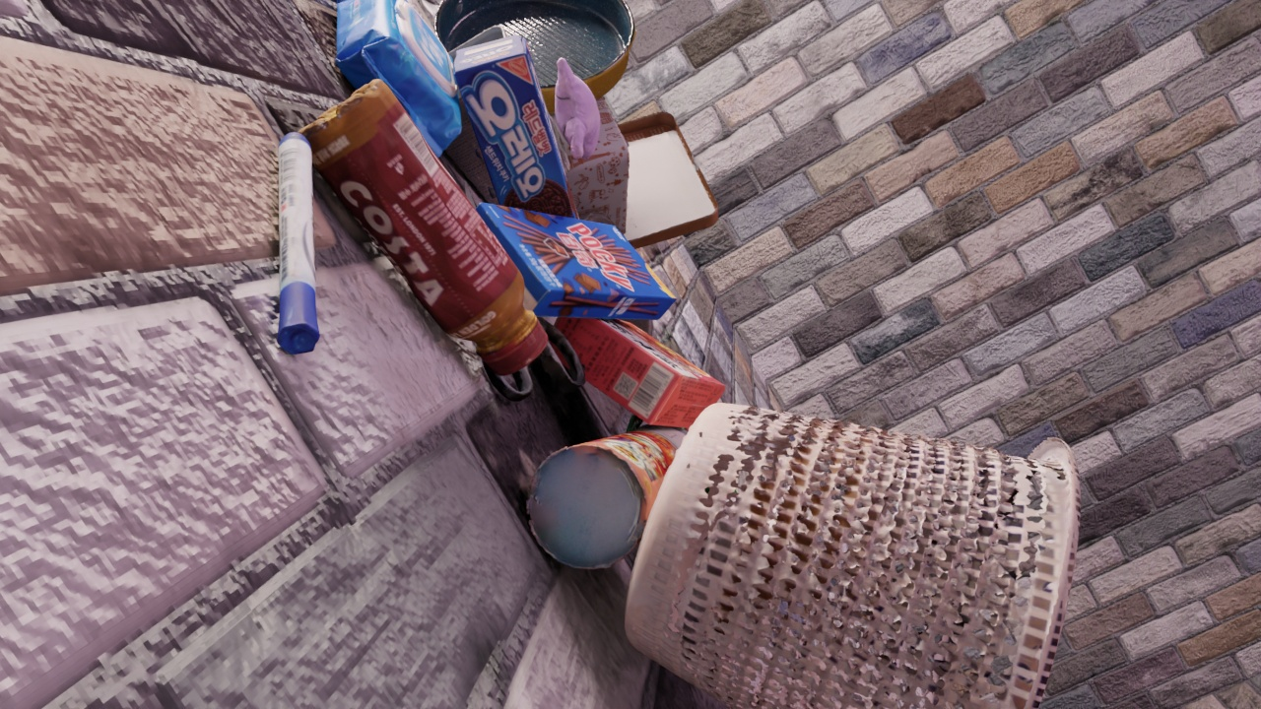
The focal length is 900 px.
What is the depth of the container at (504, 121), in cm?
76.9
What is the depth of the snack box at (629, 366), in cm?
68.3
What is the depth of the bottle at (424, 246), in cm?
51.0
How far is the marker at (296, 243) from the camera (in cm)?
40.8
